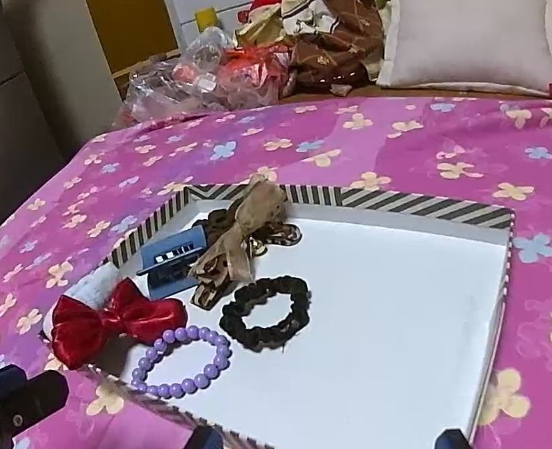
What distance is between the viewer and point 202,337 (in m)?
0.28

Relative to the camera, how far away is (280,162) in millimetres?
528

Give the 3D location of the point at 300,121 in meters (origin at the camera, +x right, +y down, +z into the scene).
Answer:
(0.035, -0.168, 0.653)

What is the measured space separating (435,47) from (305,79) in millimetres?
302

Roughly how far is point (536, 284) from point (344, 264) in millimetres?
149

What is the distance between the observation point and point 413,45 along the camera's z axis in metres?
0.83

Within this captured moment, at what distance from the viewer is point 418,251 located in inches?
12.03

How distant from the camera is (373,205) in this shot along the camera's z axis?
0.34 metres

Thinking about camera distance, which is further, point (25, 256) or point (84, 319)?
point (25, 256)

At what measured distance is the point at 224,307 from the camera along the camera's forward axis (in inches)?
11.58

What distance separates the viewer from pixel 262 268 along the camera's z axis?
1.115ft

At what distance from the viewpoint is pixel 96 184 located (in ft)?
2.26

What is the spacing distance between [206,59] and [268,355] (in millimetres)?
937

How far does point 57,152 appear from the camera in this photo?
1.41 m

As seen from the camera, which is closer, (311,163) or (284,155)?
(311,163)

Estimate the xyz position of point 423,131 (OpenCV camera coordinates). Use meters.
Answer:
(0.175, -0.121, 0.473)

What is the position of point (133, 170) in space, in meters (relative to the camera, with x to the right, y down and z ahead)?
(-0.246, -0.103, 0.682)

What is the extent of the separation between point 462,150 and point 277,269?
0.892 ft

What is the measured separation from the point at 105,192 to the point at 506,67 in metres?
0.80

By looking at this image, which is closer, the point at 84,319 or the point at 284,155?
the point at 84,319

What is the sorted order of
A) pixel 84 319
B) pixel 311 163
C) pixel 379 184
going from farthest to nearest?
pixel 311 163
pixel 379 184
pixel 84 319

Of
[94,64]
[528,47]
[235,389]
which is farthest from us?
[94,64]

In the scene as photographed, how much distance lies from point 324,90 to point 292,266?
2.251ft
